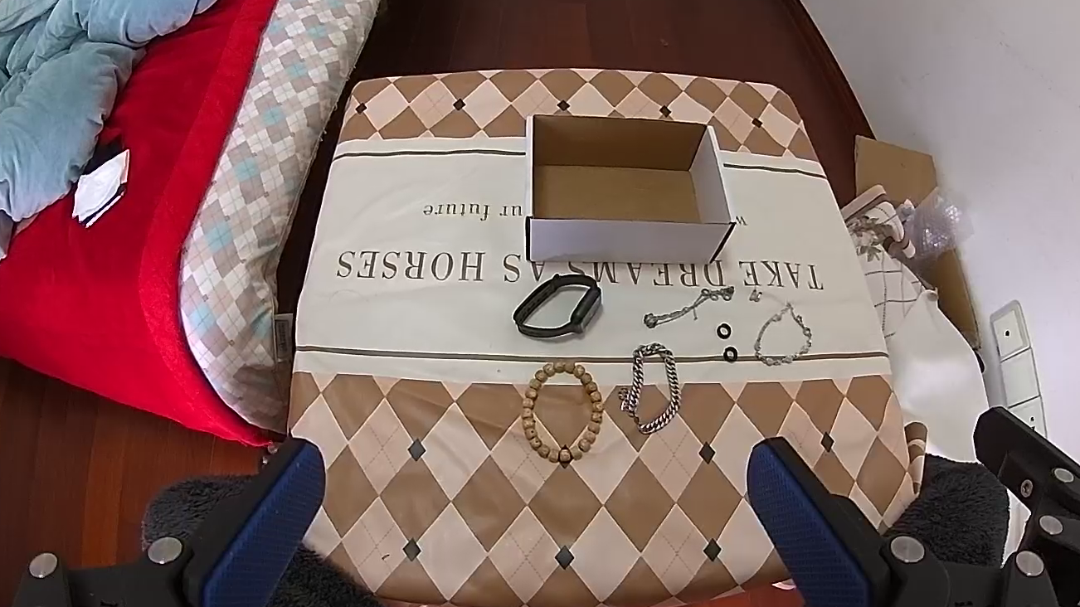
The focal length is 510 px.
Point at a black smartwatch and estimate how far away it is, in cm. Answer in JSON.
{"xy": [589, 303], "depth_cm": 42.0}
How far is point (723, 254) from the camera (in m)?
0.478
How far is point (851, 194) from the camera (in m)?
1.099
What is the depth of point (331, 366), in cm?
42.4
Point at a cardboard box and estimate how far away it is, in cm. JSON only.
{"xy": [621, 191], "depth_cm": 50.9}
